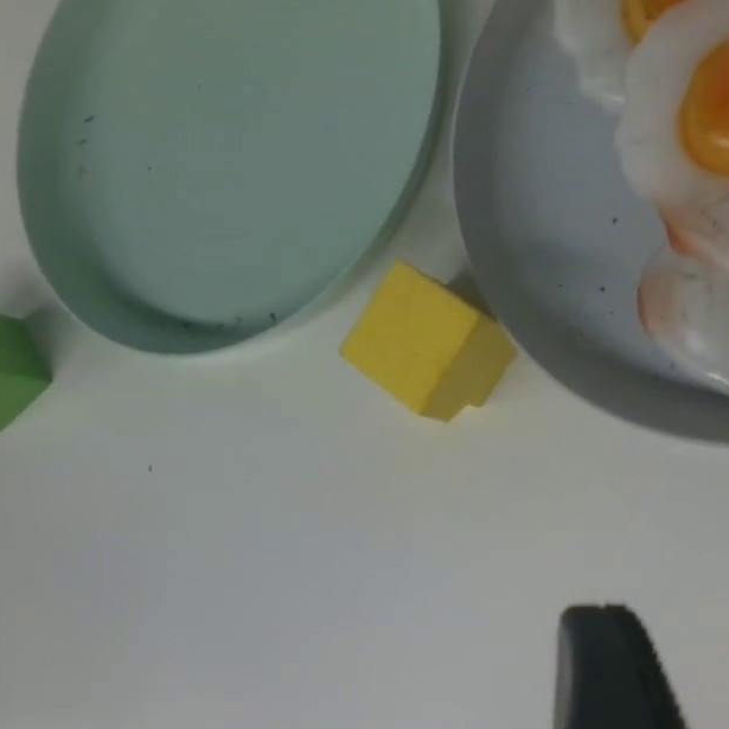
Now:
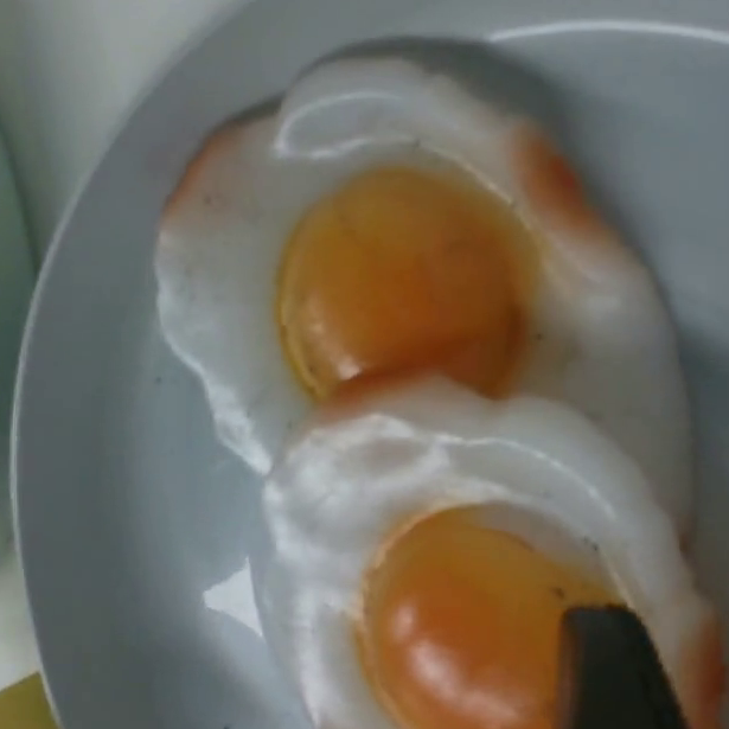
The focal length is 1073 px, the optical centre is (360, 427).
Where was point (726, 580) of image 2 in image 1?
out of view
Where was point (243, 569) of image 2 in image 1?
[579, 175]
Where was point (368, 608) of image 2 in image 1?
[693, 99]
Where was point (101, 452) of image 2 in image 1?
[489, 124]
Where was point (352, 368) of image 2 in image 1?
[674, 0]
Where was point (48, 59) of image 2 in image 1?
out of view
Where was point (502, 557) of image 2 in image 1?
out of view
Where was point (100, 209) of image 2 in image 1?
out of view
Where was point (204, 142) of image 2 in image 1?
out of view
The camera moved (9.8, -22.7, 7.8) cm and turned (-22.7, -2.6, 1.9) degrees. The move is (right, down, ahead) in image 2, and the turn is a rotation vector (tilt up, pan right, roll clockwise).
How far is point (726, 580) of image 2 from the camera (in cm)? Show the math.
Match in image 1: out of view, so can't triangulate
Depth: about 14.6 cm
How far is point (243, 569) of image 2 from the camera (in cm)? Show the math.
Match in image 1: (579, 175)
Lens distortion: small
With the camera's turn undone = (579, 175) rotated by (22.7, 2.6, -1.9) degrees = (663, -368)
Parallax in y = -368 - 569 = -937 px
Pixels from centre = -368 - 427 = -795 px
Depth = (focal length * move down - pixels from centre * move ahead) / parallax = (1073 * (-22.7) - (-795) * 7.8) / (-937) = (-24357.1 - (-6201)) / (-937) = -18156.1 / (-937) = 19.4 cm
